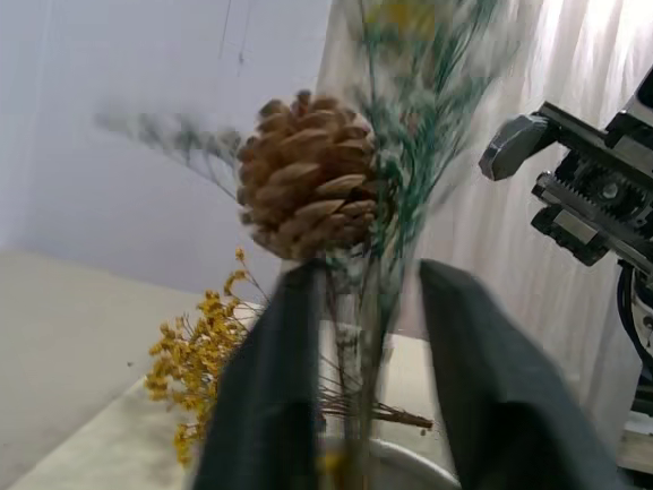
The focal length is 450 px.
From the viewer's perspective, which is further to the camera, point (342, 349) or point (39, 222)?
point (39, 222)

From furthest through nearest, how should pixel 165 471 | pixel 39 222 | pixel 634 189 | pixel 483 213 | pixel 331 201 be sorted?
pixel 483 213 → pixel 39 222 → pixel 165 471 → pixel 634 189 → pixel 331 201

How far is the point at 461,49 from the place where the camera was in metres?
0.117

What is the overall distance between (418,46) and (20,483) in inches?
12.85

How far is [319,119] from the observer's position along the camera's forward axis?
0.342 ft

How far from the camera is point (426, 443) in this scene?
0.407 meters

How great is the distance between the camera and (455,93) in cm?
11.7

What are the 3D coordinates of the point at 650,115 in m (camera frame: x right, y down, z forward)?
(0.134, -0.053, 0.183)

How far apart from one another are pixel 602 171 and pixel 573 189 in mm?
16

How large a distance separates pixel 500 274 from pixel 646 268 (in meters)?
0.874

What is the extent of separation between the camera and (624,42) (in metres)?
1.030

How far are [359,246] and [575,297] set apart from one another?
110.7 cm

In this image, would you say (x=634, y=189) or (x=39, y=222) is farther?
(x=39, y=222)

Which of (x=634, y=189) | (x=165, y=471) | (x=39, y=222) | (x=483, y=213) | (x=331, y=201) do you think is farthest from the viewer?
(x=483, y=213)

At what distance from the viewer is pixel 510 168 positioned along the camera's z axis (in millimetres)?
185

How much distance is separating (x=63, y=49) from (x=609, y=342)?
51.49 inches

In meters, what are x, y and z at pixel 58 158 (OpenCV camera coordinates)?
(-0.480, -0.154, 0.796)

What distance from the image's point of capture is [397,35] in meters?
0.119

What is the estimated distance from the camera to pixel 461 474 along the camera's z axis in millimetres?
75

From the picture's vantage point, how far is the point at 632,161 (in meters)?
0.184

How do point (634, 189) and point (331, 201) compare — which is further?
point (634, 189)

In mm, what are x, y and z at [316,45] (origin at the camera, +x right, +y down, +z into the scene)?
(-20, -386, 865)
